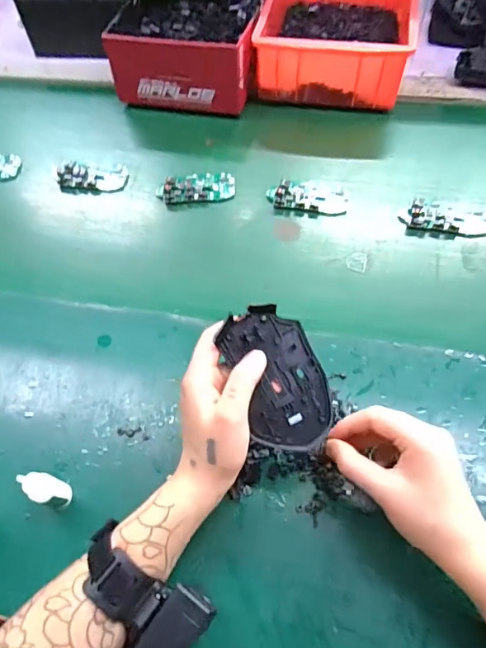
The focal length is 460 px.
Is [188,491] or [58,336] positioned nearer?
[188,491]

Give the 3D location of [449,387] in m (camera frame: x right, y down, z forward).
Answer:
(0.192, 0.060, 0.430)

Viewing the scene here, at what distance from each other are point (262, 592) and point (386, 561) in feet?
0.334

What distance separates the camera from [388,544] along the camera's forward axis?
0.362 meters

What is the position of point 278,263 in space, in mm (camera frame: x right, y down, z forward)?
(40, -67, 525)

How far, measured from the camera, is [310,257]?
0.526 meters

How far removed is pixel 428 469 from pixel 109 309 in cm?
35.0

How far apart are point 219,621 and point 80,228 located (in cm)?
45.7

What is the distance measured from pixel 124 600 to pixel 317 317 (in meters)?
0.312

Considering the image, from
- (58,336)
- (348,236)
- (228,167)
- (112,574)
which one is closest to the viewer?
(112,574)

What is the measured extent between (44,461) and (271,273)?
0.996 feet

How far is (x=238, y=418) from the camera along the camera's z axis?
329mm

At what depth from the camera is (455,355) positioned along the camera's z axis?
0.448 meters

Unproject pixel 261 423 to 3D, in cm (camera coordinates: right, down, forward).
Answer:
(1.4, 7.9, 35.4)

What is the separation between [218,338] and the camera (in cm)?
35.7

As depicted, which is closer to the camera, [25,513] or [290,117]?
[25,513]

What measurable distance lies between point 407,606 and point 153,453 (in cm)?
24.0

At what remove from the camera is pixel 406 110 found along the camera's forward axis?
651mm

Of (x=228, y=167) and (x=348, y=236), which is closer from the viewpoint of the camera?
(x=348, y=236)

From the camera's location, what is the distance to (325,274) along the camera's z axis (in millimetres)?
513

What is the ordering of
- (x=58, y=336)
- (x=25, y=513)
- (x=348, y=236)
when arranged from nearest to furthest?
1. (x=25, y=513)
2. (x=58, y=336)
3. (x=348, y=236)

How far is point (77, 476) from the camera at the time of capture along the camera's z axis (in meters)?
0.406

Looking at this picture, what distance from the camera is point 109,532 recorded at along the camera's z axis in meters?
0.336
